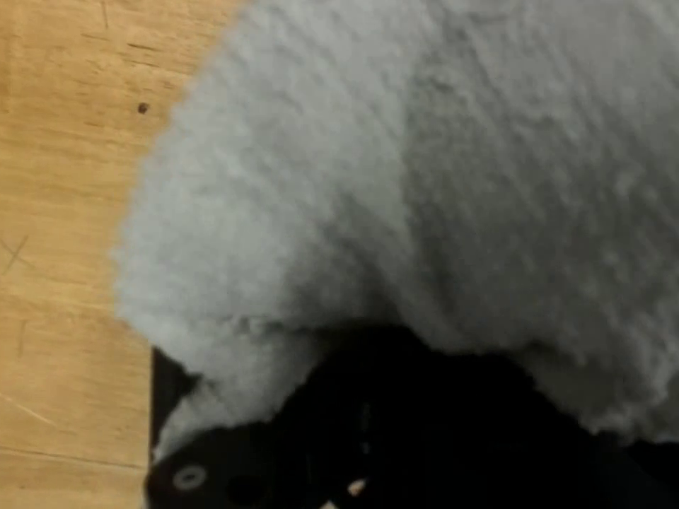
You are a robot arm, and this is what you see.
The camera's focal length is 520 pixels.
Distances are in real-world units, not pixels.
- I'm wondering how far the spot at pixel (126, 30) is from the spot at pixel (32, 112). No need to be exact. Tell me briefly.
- About 2 in.
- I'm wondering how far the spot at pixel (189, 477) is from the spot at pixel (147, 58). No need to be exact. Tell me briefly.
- About 7 in.
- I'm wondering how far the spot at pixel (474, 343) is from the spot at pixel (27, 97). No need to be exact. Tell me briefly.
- About 8 in.
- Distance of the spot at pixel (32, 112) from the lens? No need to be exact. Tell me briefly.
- It's about 8 in away.
